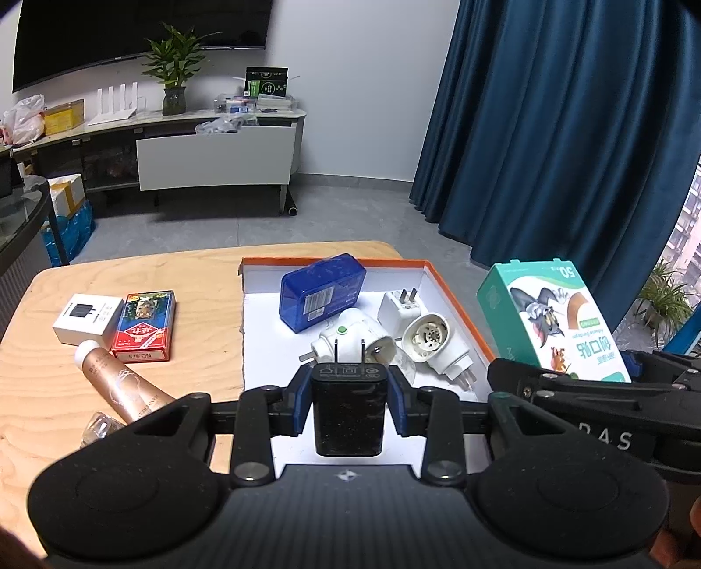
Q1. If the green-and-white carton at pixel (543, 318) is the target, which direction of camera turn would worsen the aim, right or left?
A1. left

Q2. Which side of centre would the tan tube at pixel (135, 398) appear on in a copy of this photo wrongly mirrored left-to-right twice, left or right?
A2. left

